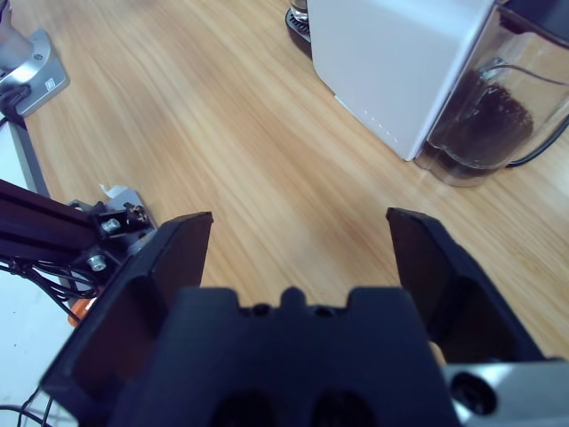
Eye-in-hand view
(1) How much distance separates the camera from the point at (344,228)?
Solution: ~28.1cm
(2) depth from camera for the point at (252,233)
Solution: ~29.4cm
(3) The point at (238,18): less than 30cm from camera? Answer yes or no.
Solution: No
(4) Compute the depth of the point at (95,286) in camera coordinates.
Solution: ~27.0cm
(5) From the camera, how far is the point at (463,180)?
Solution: ~26.0cm
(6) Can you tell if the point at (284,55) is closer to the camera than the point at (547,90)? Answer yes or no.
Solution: No
